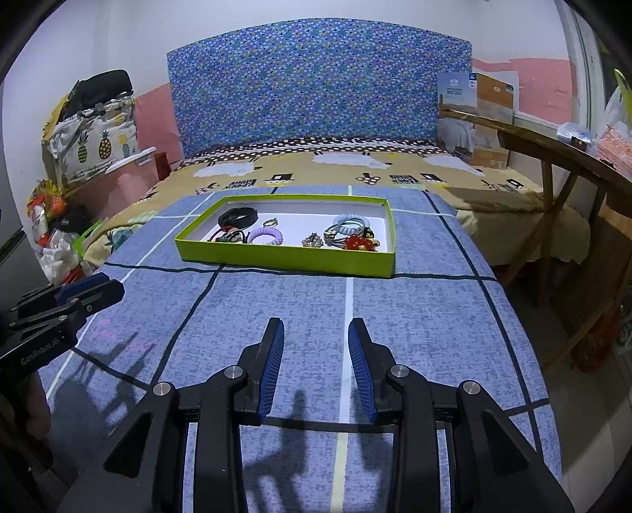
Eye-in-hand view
(1) How much depth separates the point at column 283, row 268 from the point at column 133, row 216 (centimeters)?
Solution: Approx. 35.5 cm
(2) i need the depth for the point at column 212, row 140
I need it in centimeters.
Solution: Approx. 132.8 cm
(3) The point at column 212, row 140 and the point at column 186, row 340: distance (centimeters)?
Solution: Approx. 152.9 cm
(4) Using depth, how far is the point at column 283, row 268 from the point at column 133, row 216 (centimeters)?
Solution: Approx. 68.7 cm
(5) depth of the point at column 470, row 169
I need it in centimeters.
Solution: Approx. 91.2 cm
(6) Could you estimate how far the point at column 424, row 144 is from the camera (centimeters)?
Solution: Approx. 128.4 cm
(7) Q: distance between the point at column 470, row 169 and the point at column 424, row 144 (centimeters)?
Solution: Approx. 48.8 cm
